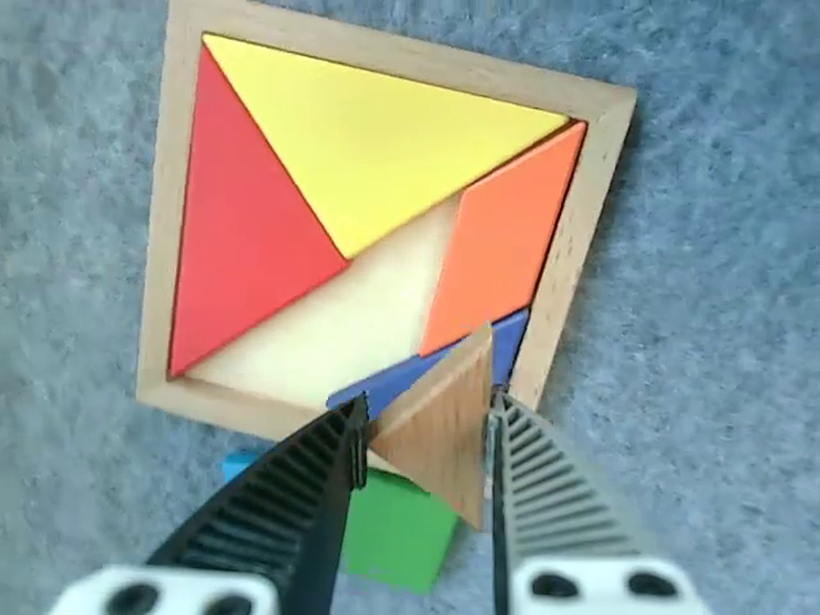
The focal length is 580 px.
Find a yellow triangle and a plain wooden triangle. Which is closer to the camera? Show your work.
Yellow triangle: at (372, 142), depth ~ 15.1 cm
Plain wooden triangle: at (442, 429), depth ~ 11.5 cm
Comparison: 11.5 < 15.1
Closer: plain wooden triangle
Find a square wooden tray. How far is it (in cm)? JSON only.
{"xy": [410, 63], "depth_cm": 14.5}
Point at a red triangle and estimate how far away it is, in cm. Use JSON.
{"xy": [245, 245], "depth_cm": 16.4}
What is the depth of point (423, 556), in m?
0.186
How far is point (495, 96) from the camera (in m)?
0.144
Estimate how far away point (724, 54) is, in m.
0.142
